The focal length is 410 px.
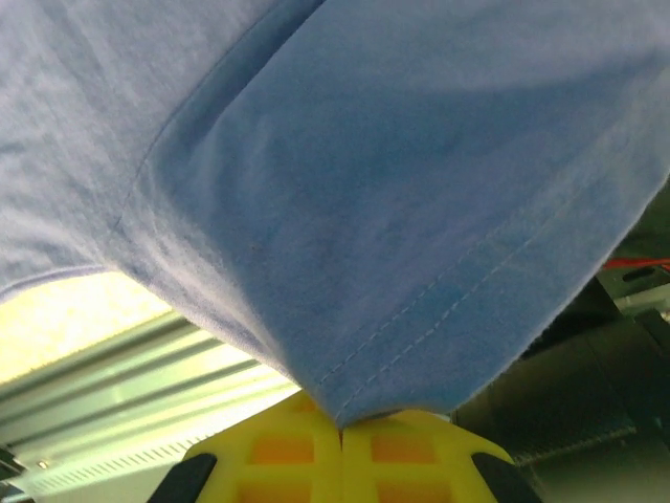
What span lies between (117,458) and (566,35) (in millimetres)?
482

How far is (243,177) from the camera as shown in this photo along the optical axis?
17.7 cm

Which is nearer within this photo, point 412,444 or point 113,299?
point 412,444

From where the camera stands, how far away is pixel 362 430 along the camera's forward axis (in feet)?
0.229

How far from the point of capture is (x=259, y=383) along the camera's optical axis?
0.308 m

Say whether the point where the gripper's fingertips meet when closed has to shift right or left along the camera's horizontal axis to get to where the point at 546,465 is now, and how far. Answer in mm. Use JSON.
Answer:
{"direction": "right", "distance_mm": 59}

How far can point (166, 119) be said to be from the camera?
0.199 m

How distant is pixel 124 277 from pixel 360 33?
20.3 centimetres

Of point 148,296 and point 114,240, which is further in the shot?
point 148,296

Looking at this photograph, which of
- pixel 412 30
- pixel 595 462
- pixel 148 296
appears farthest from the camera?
pixel 148 296

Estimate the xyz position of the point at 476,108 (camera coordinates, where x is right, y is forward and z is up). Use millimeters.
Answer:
(52, 151, 55)

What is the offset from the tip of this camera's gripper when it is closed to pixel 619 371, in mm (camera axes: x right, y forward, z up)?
(78, 21, 2)

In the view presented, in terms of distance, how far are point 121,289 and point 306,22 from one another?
20.1 cm

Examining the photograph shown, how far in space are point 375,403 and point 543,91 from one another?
133 mm

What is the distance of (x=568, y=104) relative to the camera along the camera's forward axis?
14.7 centimetres

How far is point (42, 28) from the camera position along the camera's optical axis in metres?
0.183

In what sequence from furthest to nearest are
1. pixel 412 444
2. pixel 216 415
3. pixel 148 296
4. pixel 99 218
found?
pixel 216 415
pixel 148 296
pixel 99 218
pixel 412 444

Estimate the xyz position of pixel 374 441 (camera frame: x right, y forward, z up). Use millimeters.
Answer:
(6, 69, -31)

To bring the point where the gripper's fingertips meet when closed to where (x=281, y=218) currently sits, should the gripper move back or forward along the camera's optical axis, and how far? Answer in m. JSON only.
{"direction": "forward", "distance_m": 0.068}

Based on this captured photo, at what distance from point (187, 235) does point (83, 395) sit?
9.73 inches

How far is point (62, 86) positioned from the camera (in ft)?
0.654

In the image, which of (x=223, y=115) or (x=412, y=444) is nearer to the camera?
(x=412, y=444)

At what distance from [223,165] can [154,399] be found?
0.793 feet

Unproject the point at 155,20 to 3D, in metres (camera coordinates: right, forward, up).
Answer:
(-0.080, 0.179, 0.104)

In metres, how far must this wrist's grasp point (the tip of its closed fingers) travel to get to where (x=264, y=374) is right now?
0.222

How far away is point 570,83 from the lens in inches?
5.92

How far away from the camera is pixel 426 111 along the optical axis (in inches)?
6.11
